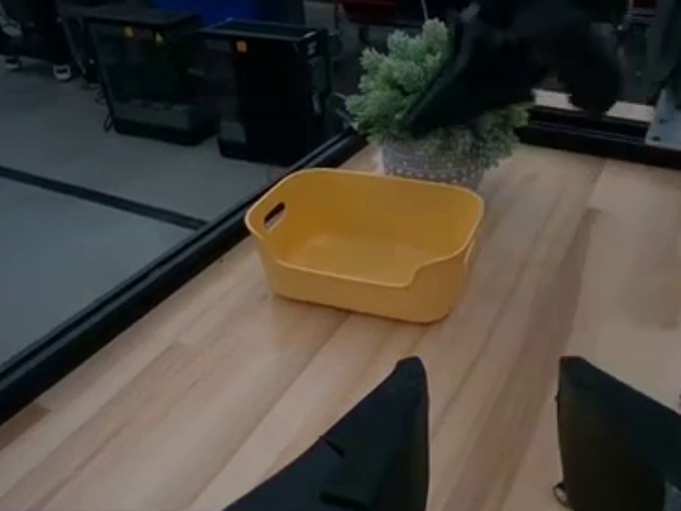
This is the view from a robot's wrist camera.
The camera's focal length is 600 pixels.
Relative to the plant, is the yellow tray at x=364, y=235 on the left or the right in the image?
Left

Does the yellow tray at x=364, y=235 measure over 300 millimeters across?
No

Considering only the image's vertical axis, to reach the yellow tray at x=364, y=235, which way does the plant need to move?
Down

